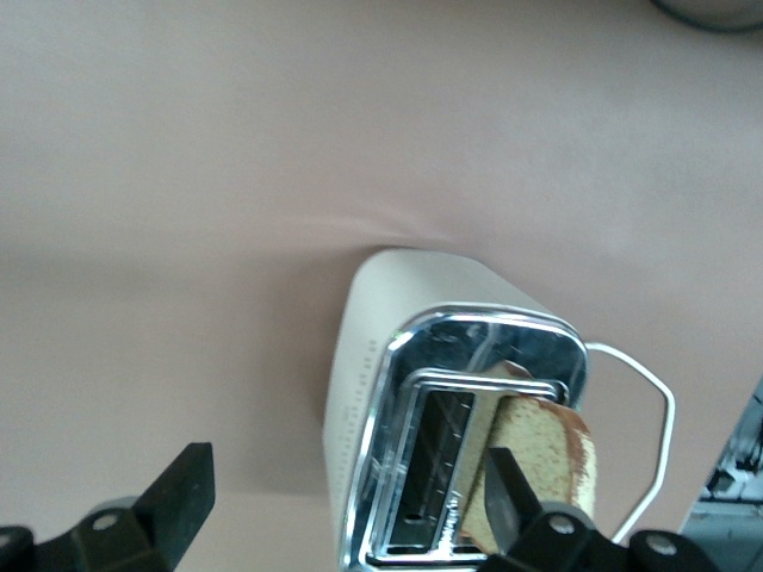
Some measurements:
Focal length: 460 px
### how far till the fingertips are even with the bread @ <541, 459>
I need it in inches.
Something like 4.7 in.

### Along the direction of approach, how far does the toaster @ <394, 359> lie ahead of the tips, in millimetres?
Around 121 mm forward.

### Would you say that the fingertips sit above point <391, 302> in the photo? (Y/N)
N.

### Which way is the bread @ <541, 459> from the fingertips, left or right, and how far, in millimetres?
Estimate: 111 mm to the right.

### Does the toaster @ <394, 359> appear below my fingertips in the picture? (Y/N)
N.

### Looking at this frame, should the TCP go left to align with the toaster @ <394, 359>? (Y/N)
N

